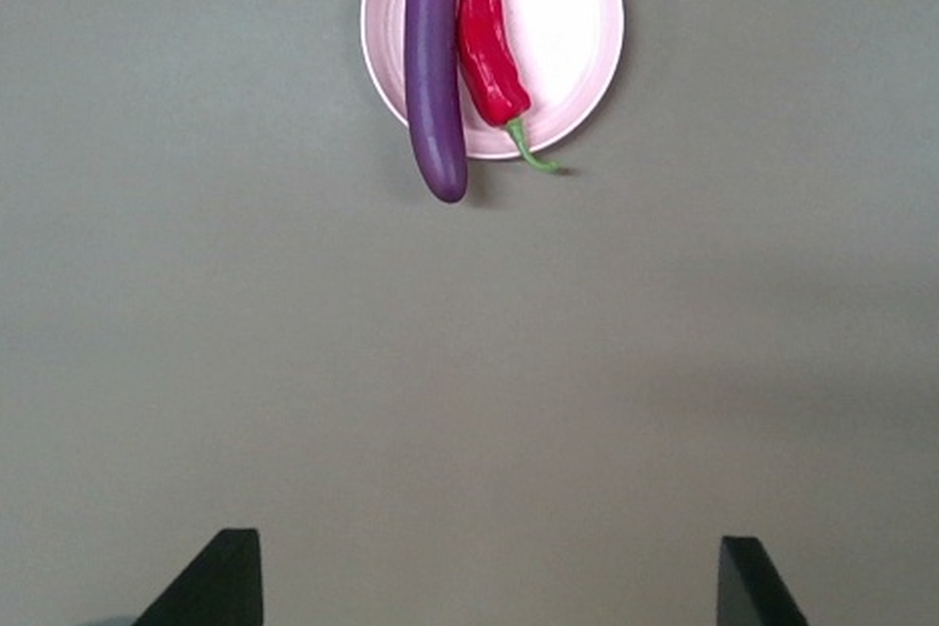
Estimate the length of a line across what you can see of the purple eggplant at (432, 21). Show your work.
True size ≈ 3.4 cm
Opposite edges: (405, 23), (453, 21)
Size in the image = sqrt((453 - 405)^2 + (23 - 21)^2) = 48 px
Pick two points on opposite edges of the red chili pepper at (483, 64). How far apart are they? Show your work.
True size ≈ 3.9 cm
Opposite edges: (462, 72), (511, 56)
Size in the image = sqrt((511 - 462)^2 + (72 - 56)^2) = 52 px
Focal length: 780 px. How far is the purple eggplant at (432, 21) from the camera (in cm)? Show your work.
Depth = focal length * true size / size in the image = 780 * 3.4 / 48 = 55.2 cm
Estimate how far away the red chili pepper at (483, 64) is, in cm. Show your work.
Depth = focal length * true size / size in the image = 780 * 3.9 / 52 = 58.5 cm
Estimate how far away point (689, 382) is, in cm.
64.6
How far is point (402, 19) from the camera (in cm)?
59.5
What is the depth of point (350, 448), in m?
0.67
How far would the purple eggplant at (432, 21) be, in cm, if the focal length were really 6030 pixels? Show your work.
Depth = focal length * true size / size in the image = 6030 * 3.4 / 48 = 427.1 cm
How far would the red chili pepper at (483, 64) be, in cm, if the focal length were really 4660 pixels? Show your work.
Depth = focal length * true size / size in the image = 4660 * 3.9 / 52 = 349.5 cm
